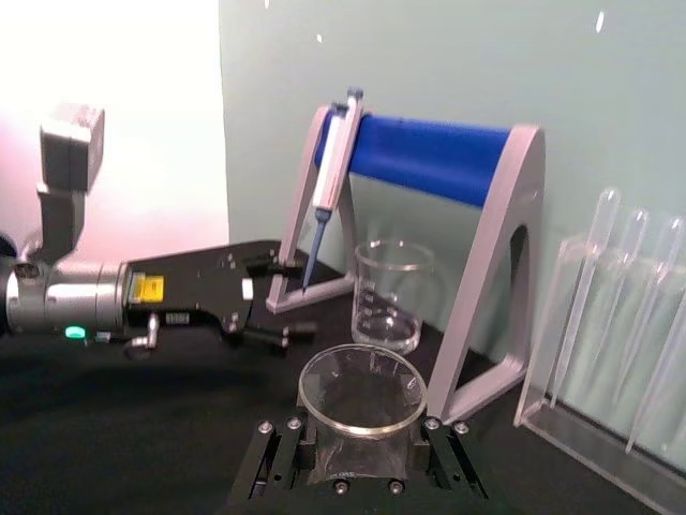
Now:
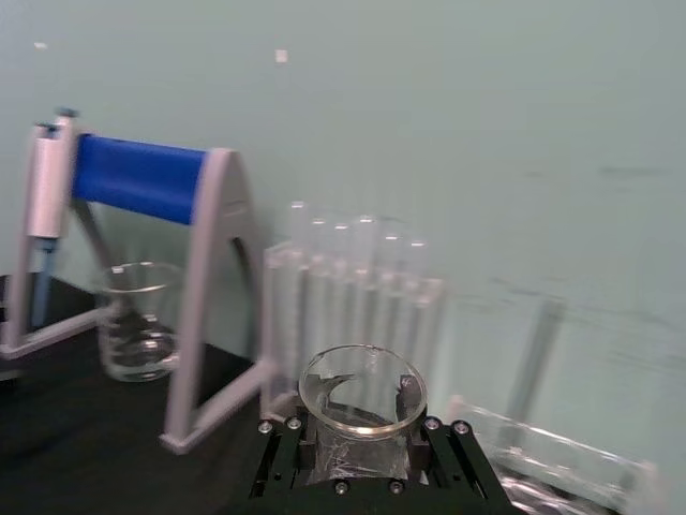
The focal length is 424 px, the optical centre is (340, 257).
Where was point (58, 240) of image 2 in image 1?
[331, 212]
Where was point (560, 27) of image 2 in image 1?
out of view
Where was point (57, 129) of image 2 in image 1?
[343, 108]
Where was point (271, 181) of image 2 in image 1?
[556, 167]
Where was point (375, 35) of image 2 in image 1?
out of view
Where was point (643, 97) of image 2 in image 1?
out of view
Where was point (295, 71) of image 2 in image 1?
[617, 38]
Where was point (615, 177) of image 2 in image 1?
out of view
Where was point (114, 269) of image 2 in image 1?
[371, 243]
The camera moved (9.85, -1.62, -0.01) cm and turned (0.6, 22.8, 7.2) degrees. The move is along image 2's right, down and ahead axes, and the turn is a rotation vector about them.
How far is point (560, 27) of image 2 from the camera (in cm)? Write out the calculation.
In image 1: out of view, so can't triangulate
Estimated depth: about 29.7 cm
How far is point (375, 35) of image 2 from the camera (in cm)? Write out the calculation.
In image 1: out of view, so can't triangulate
Estimated depth: about 36.3 cm
